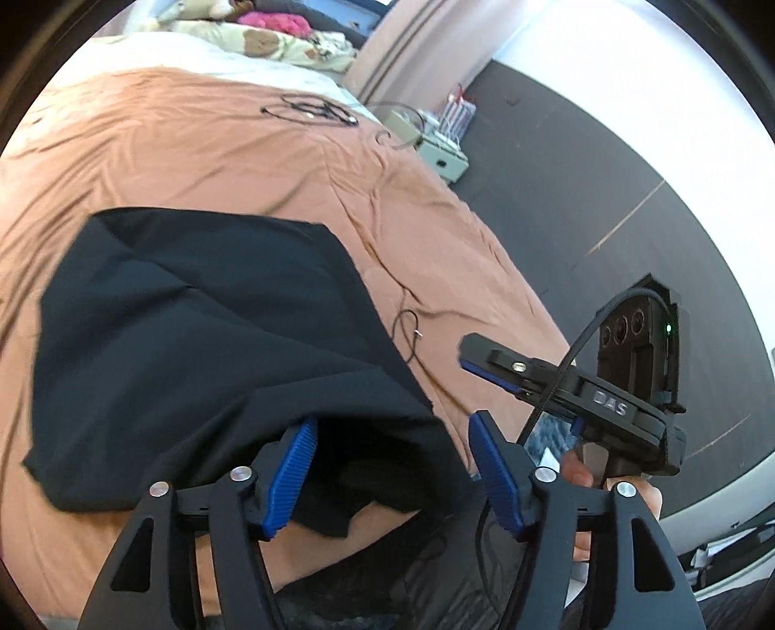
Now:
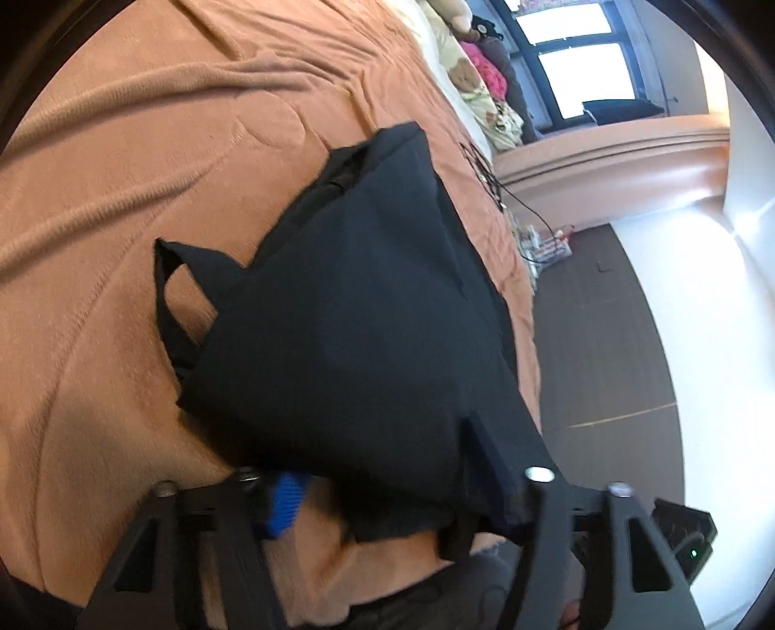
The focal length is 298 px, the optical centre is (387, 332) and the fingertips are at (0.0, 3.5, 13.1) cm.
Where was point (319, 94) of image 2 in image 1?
[60, 247]
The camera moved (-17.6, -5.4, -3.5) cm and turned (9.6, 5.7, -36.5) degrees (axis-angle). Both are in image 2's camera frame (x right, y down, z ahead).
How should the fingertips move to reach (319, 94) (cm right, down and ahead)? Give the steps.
Same point in image 1: (60, 247)
Lens distortion: too large to triangulate
Depth ≈ 17.8 cm
Right of the camera ≈ -5.5 cm
Down from the camera ≈ -19.2 cm
Offset = (right, down, depth) - fingertips = (-5.5, -19.2, 17.8) - (0.0, 3.5, 13.1) = (-5.5, -22.7, 4.7) cm
Between the fingers? no
